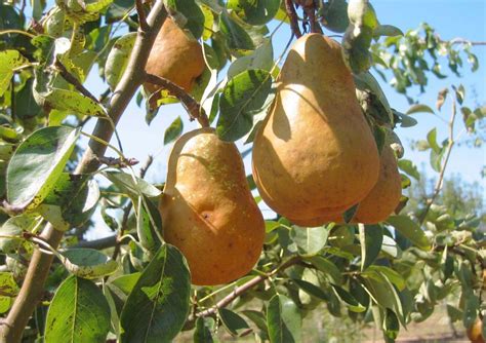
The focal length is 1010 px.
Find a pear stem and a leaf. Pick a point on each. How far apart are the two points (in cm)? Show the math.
Pear stem: at (181, 97), depth ≈ 70.9 cm
Leaf: at (39, 164), depth ≈ 60.5 cm
Difference across the image ≈ 9.3 cm
Depth difference = 70.9 - 60.5 = 10.4 cm
Distance = sqrt(difference across the image^2 + depth difference^2) = sqrt(9.3^2 + 10.4^2) = 14.0 cm
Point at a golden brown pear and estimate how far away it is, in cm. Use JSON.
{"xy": [315, 137], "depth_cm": 58.4}
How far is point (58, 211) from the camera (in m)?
0.625
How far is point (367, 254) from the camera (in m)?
0.806
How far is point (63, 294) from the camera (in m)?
0.639
